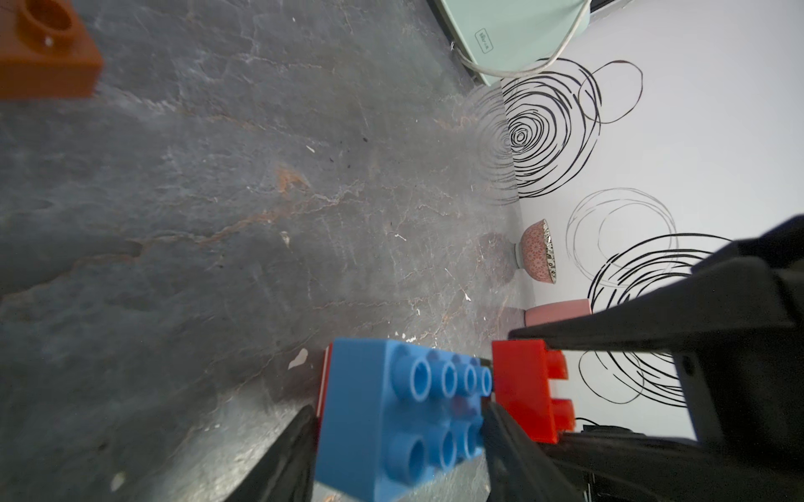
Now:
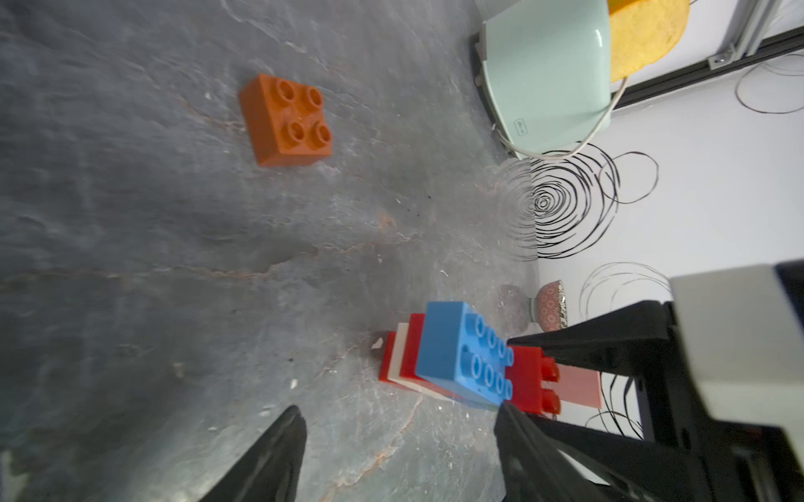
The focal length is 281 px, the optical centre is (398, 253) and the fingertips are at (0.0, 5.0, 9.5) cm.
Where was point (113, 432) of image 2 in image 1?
out of view
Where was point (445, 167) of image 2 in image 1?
[387, 97]
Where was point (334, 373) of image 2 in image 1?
[215, 430]
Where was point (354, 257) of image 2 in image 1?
[230, 244]
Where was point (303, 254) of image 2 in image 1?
[102, 260]
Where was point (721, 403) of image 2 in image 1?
out of view
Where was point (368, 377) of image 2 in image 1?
[288, 410]
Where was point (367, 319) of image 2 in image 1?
[274, 329]
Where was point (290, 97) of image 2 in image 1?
out of view
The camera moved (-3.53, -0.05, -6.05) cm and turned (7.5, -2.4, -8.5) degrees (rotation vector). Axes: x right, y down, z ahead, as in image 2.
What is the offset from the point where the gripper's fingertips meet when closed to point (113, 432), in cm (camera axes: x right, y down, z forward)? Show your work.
Same point in image 1: out of view, so can't triangulate
Depth ~ 8.6 cm
Right of the camera ~ -8.8 cm
Down from the camera ~ 5.1 cm
Offset = (right, down, depth) - fingertips = (-8.8, 5.1, 8.6) - (0.0, 5.0, 9.5) = (-8.8, 0.1, -0.9) cm
Between the fingers? no
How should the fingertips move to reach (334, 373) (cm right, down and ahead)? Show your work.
Same point in image 1: (215, 430)
Lens distortion: small
Without the rotation = (215, 430) rotated by (-7.5, 2.4, 8.5) degrees = (188, 448)
Parallax in x = 188 - 334 = -146 px
Pixels from centre = 188 - 398 = -210 px
Depth = (focal length * move right - pixels from centre * move ahead) / parallax = (281 * (-3.53) - (-210) * (-6.05)) / (-146) = (-991.93 - 1270.5) / (-146) = -2262.43 / (-146) = 15.5 cm
Right of the camera ~ -3.5 cm
Down from the camera ~ 6.2 cm
Offset = (right, down, depth) - fingertips = (-3.5, 6.2, 15.5) - (0.0, 5.0, 9.5) = (-3.5, 1.2, 6.0) cm
Between the fingers? no
